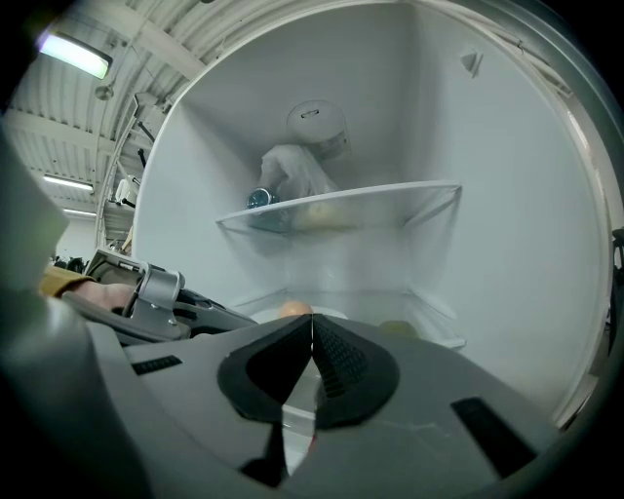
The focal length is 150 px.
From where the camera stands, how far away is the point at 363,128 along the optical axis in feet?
0.900

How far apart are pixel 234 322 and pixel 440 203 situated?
32.9 centimetres

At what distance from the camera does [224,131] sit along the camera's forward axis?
25.4 cm

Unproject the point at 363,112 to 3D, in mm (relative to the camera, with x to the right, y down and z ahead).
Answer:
(104, -275, 232)

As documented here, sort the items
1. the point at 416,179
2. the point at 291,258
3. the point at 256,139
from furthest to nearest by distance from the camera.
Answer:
the point at 291,258, the point at 256,139, the point at 416,179

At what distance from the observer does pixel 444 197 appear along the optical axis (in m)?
0.177

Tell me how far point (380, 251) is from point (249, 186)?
0.419 metres

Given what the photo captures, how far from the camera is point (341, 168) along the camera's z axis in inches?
16.93

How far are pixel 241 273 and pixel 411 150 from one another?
0.480 metres

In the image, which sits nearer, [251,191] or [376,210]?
[251,191]

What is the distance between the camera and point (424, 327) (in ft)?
0.779

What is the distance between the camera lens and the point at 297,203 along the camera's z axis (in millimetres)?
208

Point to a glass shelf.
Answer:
(390, 200)

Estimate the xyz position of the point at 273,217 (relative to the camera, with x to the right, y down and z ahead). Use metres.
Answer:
(-0.092, -0.068, 0.339)

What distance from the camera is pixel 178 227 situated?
0.643 feet

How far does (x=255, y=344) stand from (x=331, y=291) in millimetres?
424

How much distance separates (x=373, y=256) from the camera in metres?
0.430

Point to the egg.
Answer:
(293, 311)

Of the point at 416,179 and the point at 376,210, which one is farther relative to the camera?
the point at 376,210
